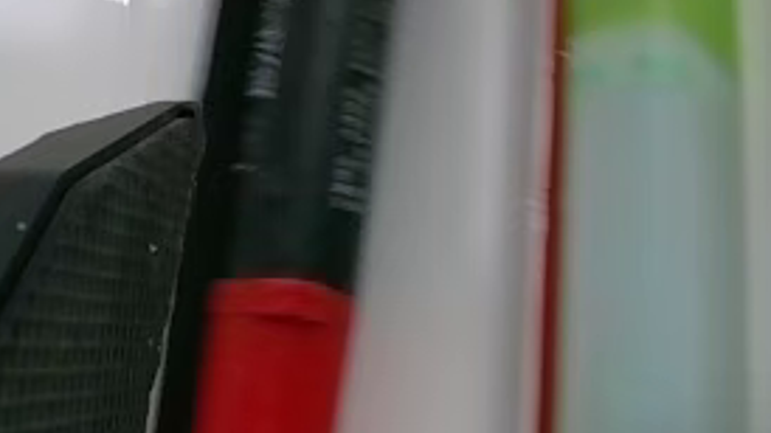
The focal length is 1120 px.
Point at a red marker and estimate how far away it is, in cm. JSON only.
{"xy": [277, 319], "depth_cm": 13.0}
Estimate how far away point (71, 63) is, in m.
0.14
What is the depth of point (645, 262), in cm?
12.2
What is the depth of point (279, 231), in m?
0.13
